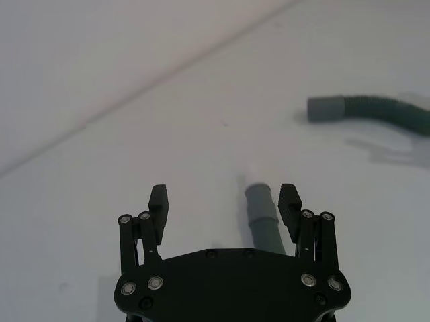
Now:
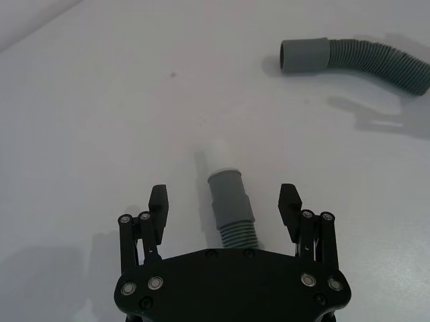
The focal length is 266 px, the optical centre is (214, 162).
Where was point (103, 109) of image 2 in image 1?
[184, 158]
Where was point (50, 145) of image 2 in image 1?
[146, 179]
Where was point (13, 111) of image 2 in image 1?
[127, 157]
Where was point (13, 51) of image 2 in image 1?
[133, 121]
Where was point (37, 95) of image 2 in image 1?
[143, 148]
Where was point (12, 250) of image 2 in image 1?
[112, 244]
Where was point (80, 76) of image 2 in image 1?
[172, 136]
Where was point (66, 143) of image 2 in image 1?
[157, 178]
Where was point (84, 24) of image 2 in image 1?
[179, 105]
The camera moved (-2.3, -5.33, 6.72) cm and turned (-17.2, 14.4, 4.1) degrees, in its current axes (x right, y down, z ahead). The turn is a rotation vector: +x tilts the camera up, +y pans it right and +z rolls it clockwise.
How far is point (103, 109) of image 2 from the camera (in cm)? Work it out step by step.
In image 1: (184, 158)
Lens distortion: small
With the camera's turn undone = (184, 158) rotated by (17.2, -14.4, -4.1) degrees = (105, 77)
Shift in y = 77 − 109 = -32 px
Pixels from centre = 77 − 162 = -85 px
Depth = (focal length × move down − pixels from centre × move ahead) ÷ shift = (266 × (-5.33) − (-85) × 6.72) ÷ (-32) = (-1417.78 − (-571.2)) ÷ (-32) = -846.58 ÷ (-32) = 26.5 cm
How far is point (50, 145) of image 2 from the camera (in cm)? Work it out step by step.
In image 1: (146, 179)
Lens distortion: small
With the camera's turn undone = (146, 179) rotated by (17.2, -14.4, -4.1) degrees = (63, 103)
Shift in y = 103 − 145 = -42 px
Pixels from centre = 103 − 162 = -59 px
Depth = (focal length × move down − pixels from centre × move ahead) ÷ shift = (266 × (-5.33) − (-59) × 6.72) ÷ (-42) = (-1417.78 − (-396.48)) ÷ (-42) = -1021.3 ÷ (-42) = 24.3 cm
